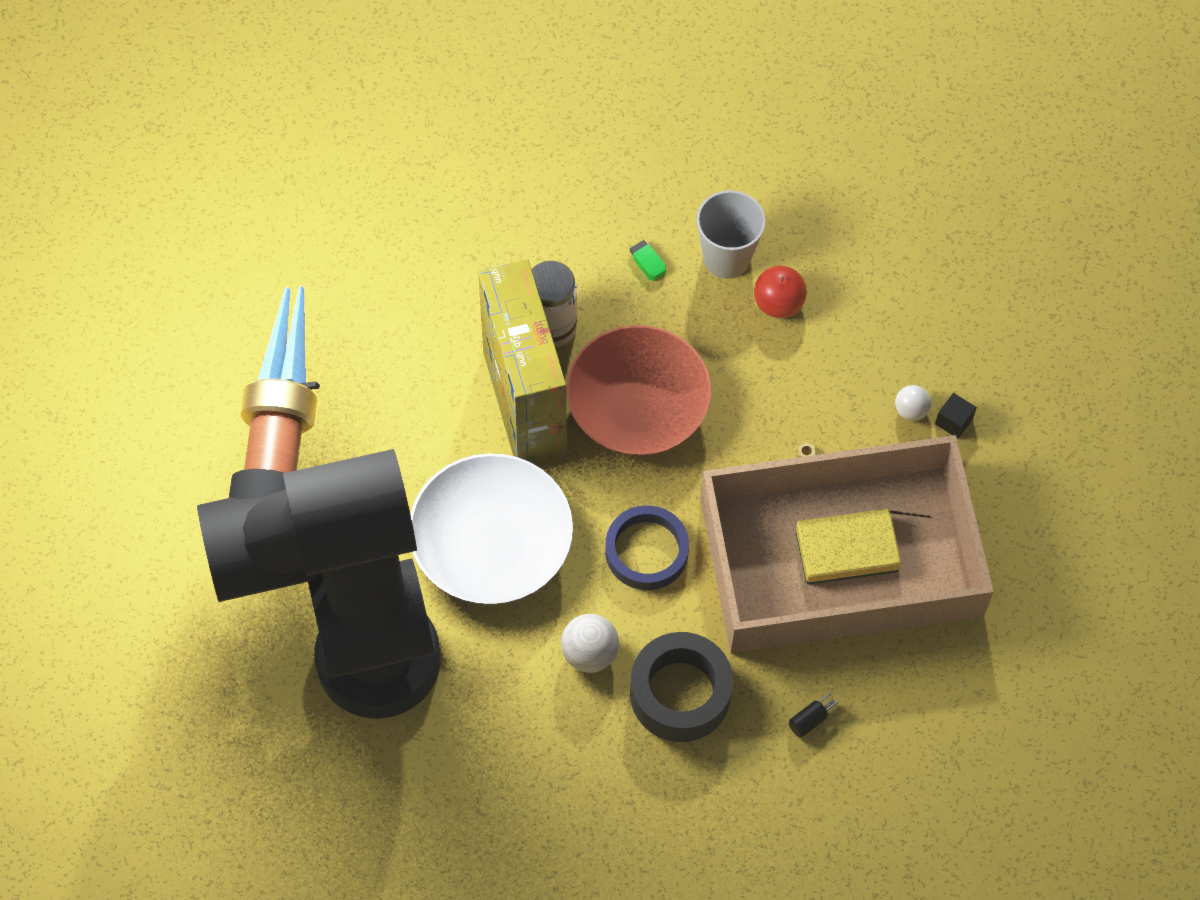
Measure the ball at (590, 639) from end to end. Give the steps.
Actual size ≈ 6.6 cm
Edges: (590, 614), (590, 672)
Size in the image = 672 − 614 = 58 px
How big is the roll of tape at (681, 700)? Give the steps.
Actual size ≈ 12.4 cm
Edges: (681, 632), (681, 741)
Size in the image = 741 − 632 = 109 px
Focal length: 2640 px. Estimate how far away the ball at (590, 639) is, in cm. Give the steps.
Distance = focal length × actual size ÷ size in the image = 2640 × 6.6 ÷ 58 = 300.4 cm
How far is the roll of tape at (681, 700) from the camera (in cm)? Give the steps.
Distance = focal length × actual size ÷ size in the image = 2640 × 12.4 ÷ 109 = 300.3 cm
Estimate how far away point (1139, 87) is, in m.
3.383
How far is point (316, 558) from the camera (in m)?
2.704
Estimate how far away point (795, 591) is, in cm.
307.7
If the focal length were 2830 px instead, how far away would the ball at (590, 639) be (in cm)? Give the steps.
Distance = focal length × actual size ÷ size in the image = 2830 × 6.6 ÷ 58 = 322.0 cm
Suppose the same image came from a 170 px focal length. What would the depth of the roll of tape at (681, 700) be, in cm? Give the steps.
Distance = focal length × actual size ÷ size in the image = 170 × 12.4 ÷ 109 = 19.3 cm
